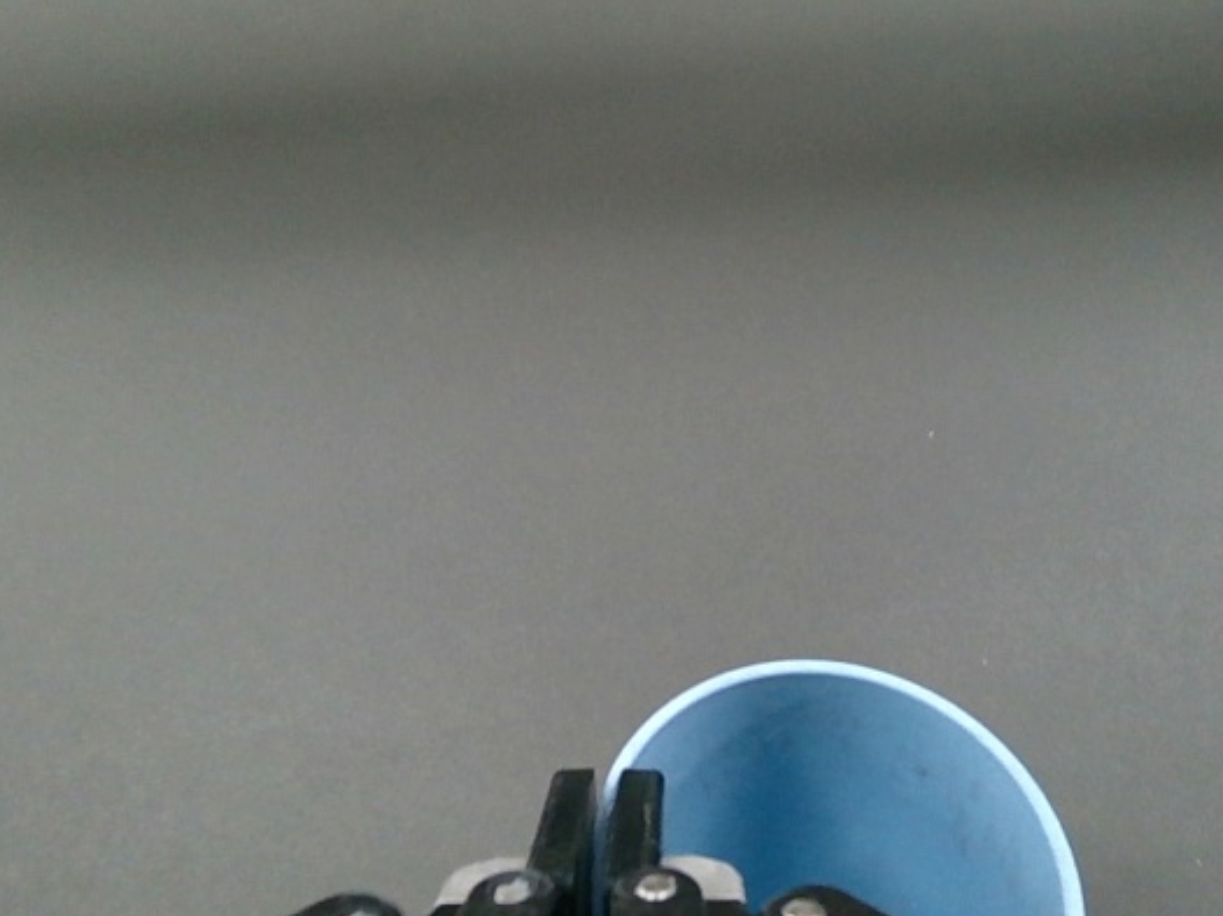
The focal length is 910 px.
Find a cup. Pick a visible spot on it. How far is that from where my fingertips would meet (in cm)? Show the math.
Where the fingertips would meet: pixel (609, 864), depth ≈ 16.4 cm
Cup: pixel (893, 840), depth ≈ 18.0 cm
Ahead = object depth − fingertip depth = 18.0 − 16.4 = 1.6 cm
Right of the fingertips ≈ 5.6 cm
Down from the fingertips ≈ 0.1 cm
Total distance = √(ahead² + right² + down²) = √(1.6² + 5.6² + 0.1²) = 5.8 cm
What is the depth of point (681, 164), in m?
0.392
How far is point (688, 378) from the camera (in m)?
0.348
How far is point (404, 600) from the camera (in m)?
0.315
